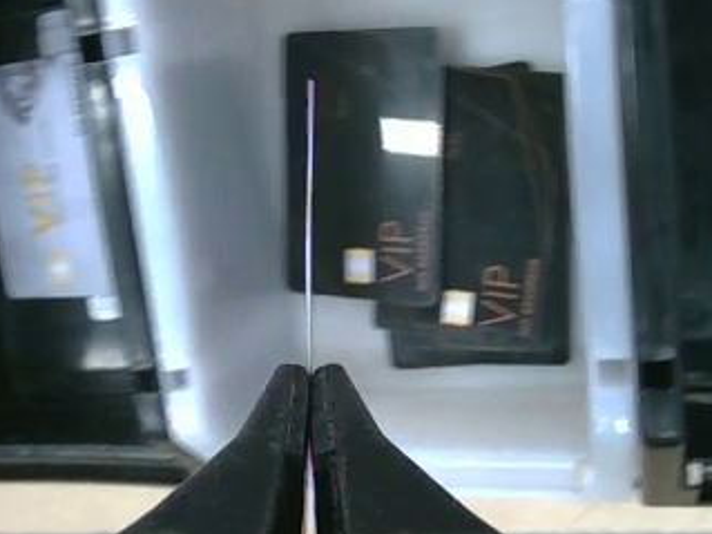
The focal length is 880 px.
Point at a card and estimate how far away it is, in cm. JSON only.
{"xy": [378, 77], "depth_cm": 27.0}
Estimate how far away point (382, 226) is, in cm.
27.9
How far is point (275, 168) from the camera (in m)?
0.29
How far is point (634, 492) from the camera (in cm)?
24.1
